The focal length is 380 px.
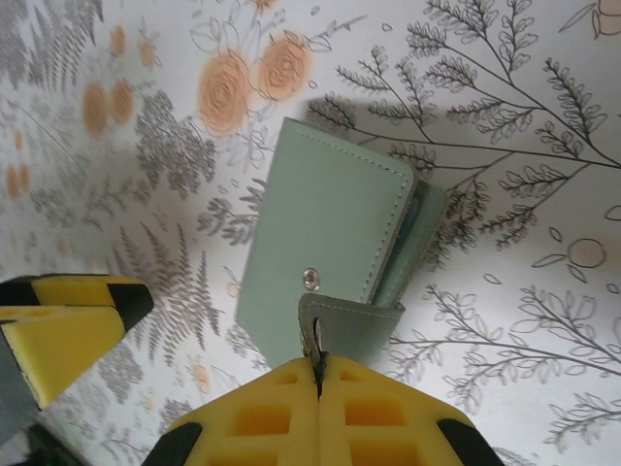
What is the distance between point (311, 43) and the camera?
16.1 cm

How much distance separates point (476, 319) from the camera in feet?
0.431

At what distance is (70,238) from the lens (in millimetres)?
334

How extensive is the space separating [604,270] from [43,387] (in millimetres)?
195

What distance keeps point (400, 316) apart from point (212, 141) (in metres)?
0.137

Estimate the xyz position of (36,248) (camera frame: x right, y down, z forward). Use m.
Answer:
(-0.288, 0.016, 0.390)

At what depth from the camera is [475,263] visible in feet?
0.425

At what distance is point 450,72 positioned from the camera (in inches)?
5.05

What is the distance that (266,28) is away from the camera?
0.573 feet

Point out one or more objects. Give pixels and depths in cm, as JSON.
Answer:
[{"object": "card holder", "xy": [325, 228], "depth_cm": 13.6}]

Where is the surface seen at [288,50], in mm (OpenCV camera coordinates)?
(-11, -81, 168)

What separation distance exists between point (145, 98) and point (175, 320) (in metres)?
0.144

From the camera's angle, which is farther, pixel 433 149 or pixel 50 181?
pixel 50 181

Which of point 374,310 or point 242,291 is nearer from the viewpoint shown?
point 374,310

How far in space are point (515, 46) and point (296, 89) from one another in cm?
8.8

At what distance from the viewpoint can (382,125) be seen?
0.145 meters

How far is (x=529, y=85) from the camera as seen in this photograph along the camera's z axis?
11.5cm

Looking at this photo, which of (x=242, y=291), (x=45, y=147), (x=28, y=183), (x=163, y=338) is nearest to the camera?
(x=242, y=291)
